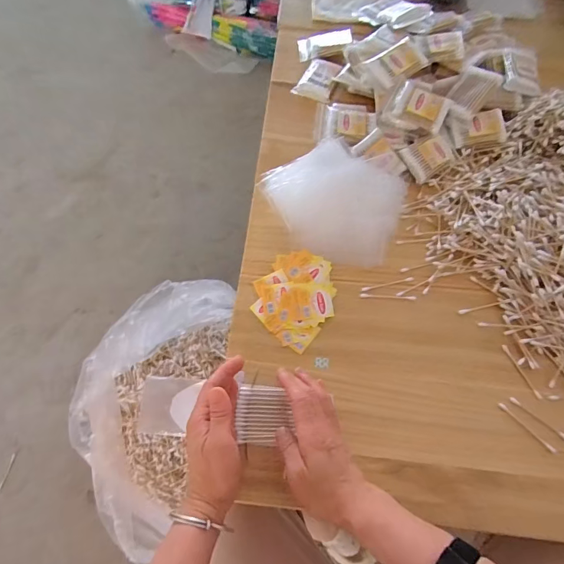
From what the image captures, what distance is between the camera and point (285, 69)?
2.138ft

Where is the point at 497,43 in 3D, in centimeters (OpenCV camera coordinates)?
(33.8, -37.4, 62.1)

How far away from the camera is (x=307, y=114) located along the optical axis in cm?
58.4

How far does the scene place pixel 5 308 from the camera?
3.343 feet

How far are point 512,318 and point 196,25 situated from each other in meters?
1.434

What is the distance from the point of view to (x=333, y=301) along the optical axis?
47.8 cm

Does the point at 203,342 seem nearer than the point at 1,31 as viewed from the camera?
Yes

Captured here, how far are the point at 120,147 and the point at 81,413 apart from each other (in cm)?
77.7

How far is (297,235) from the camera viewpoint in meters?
0.514

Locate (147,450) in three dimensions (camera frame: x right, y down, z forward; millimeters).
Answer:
(-270, 339, 759)

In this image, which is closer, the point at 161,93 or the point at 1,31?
the point at 161,93

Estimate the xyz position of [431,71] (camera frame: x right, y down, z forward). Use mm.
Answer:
(234, -329, 616)

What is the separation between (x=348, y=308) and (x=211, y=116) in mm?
981

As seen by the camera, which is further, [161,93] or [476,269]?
[161,93]

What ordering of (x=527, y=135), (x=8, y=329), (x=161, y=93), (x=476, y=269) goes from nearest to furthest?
(x=476, y=269), (x=527, y=135), (x=8, y=329), (x=161, y=93)

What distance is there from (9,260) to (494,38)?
4.035ft

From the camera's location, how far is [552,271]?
45.9 cm

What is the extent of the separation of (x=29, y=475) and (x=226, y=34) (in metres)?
1.455

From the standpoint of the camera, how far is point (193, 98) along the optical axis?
1207mm

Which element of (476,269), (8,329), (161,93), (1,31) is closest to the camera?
(476,269)

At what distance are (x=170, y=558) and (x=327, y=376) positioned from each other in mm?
231

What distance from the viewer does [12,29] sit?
5.258 ft

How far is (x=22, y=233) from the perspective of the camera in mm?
1104
